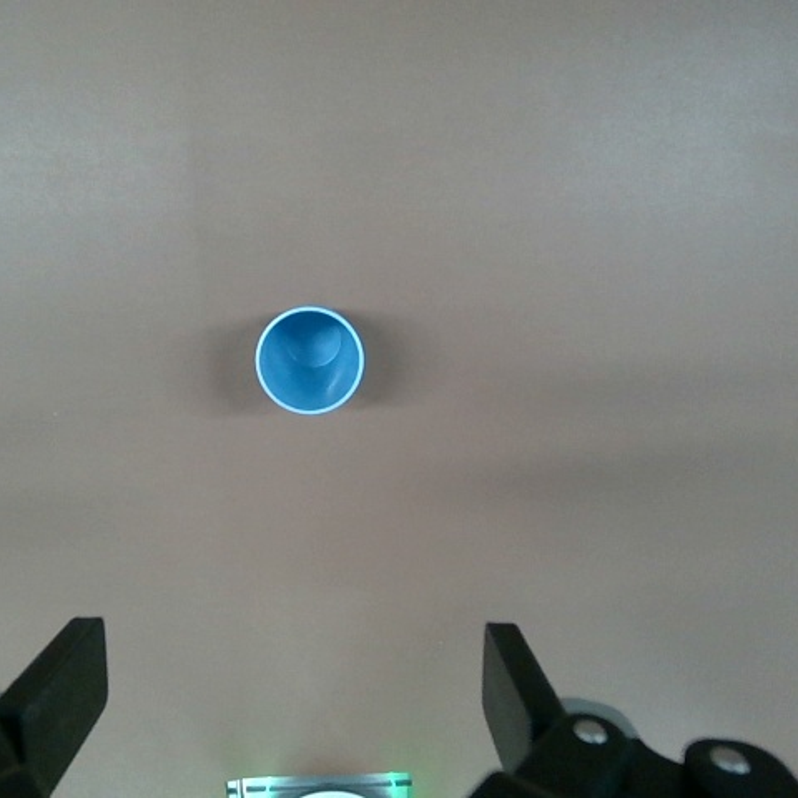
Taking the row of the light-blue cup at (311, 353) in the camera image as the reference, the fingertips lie below it.
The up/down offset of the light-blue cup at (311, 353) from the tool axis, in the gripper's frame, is 5.5 cm up.
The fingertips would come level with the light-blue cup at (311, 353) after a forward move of 41.3 cm.
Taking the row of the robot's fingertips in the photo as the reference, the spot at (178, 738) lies below it.
